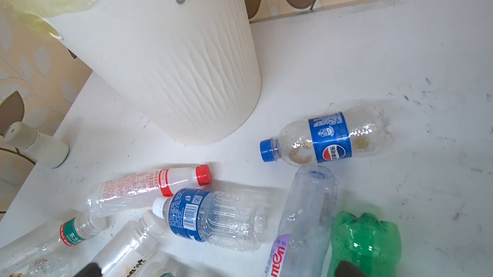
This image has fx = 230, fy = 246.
Q1. To crop the green bottle @ 365,239 out of the photo while keeping the blue-capped Pepsi bottle @ 351,133, which edge should you trim from: bottom or top?
a) bottom
b) top
A1. a)

Q2. In top-left-origin pixel coordinates, would checking whether the y of the blue-capped Pepsi bottle @ 351,133 exceeds the y of the green bottle @ 365,239 return true?
a) yes
b) no
A2. b)

Q3. Which side of the image centre is crowded by the green bottle @ 365,239, left or right?
a) right
b) left
A3. a)

